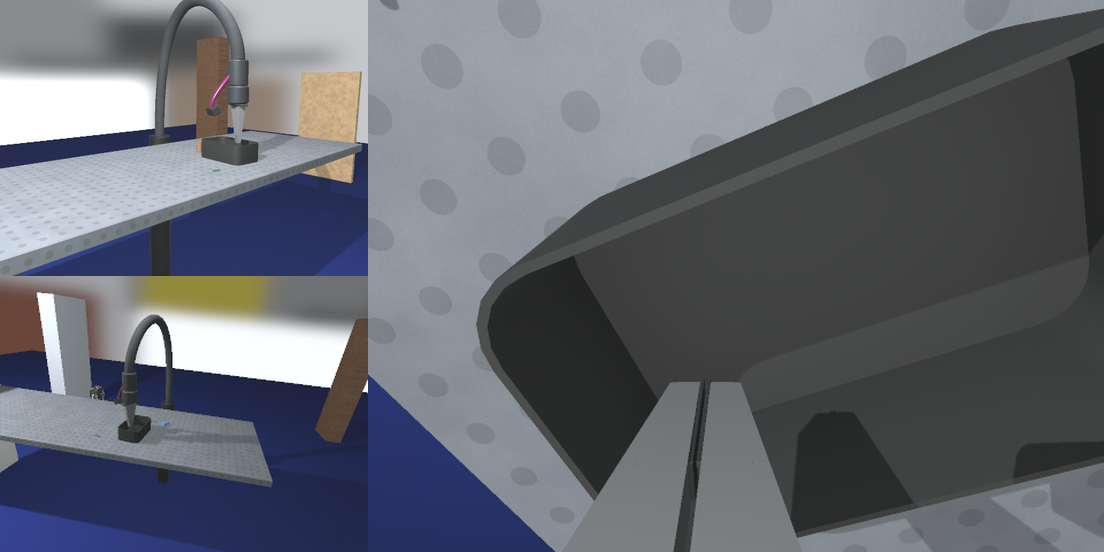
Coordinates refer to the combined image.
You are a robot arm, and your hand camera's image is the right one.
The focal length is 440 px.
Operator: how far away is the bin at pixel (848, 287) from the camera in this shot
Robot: 6.0in
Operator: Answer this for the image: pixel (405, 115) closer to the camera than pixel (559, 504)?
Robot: Yes
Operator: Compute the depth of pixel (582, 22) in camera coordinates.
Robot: 4.9in
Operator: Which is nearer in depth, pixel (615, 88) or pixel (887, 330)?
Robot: Pixel (615, 88)
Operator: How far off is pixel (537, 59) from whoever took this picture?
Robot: 5.0in
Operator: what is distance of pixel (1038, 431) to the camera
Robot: 4.9in
